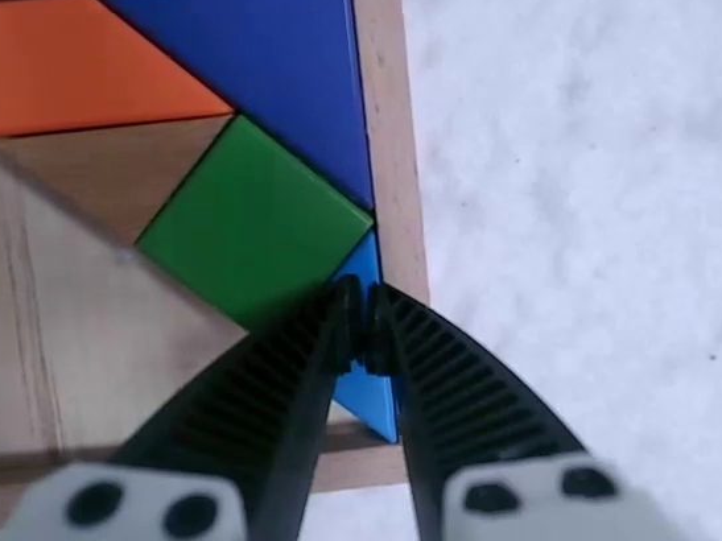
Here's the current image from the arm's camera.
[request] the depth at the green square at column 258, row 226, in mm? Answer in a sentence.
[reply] The depth of the green square at column 258, row 226 is 129 mm.
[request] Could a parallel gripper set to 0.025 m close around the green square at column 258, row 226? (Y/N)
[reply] N.
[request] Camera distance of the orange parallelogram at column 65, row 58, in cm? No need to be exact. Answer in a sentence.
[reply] The camera is separated from the orange parallelogram at column 65, row 58 by 12 cm.
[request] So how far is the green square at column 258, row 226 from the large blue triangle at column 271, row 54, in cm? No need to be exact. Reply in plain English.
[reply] Straight-line distance, the green square at column 258, row 226 to the large blue triangle at column 271, row 54: 4 cm.
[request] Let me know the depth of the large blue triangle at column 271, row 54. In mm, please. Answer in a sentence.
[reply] The distance between the lens and the large blue triangle at column 271, row 54 is 125 mm.
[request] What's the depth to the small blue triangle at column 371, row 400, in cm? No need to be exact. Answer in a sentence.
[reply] Measured from the camera, the small blue triangle at column 371, row 400 is 14 cm away.
